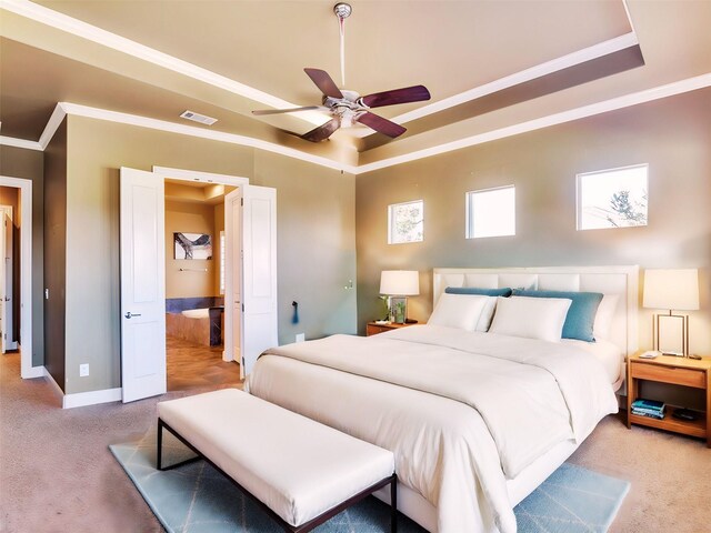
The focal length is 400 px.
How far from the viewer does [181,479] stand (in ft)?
8.18

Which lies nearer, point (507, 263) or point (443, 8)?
point (443, 8)

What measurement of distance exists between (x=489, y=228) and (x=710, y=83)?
2.26 metres

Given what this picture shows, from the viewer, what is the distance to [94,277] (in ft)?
12.8

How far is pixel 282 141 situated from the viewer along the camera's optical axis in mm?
5141

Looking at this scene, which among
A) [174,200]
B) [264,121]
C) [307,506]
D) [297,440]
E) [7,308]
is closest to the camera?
[307,506]

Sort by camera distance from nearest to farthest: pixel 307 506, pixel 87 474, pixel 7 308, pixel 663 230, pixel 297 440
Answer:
pixel 307 506 → pixel 297 440 → pixel 87 474 → pixel 663 230 → pixel 7 308

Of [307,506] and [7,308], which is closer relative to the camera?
[307,506]

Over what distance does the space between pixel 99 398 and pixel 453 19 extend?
4.60 meters

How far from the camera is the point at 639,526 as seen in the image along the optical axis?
2018mm

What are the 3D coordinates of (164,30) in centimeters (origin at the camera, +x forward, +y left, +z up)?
(306, 146, 181)

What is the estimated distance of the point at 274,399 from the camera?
109 inches

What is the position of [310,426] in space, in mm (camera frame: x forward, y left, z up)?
(2133, 241, -859)

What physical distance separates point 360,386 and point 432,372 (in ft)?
1.46

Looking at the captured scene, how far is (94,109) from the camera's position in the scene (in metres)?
3.83

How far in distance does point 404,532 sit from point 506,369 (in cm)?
108

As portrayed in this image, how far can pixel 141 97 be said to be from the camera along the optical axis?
3611 millimetres

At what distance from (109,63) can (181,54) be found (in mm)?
565

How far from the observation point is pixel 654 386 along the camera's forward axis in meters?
3.49

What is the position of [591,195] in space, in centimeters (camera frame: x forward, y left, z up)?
(396, -235, 70)

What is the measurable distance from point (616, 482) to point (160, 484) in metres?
2.77

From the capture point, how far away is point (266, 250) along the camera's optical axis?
495cm

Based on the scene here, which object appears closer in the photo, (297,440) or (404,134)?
(297,440)
